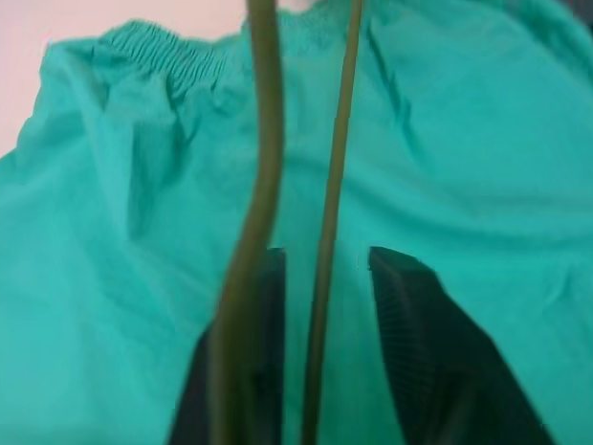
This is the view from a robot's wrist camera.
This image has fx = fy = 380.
Which one is farther, camera-wise: the spot at pixel column 526, row 107 or the spot at pixel column 21, row 225?
The spot at pixel column 21, row 225

How far is the spot at pixel column 329, row 31 from me, looking through this camera?
About 20.1 cm

Find the depth of the spot at pixel column 124, row 354.
About 16.6 cm

Find the distance between the spot at pixel column 94, row 344 and the camera.
About 17.1 cm

From this vantage point, how far off is the spot at pixel column 459, row 75?
About 17.6 cm

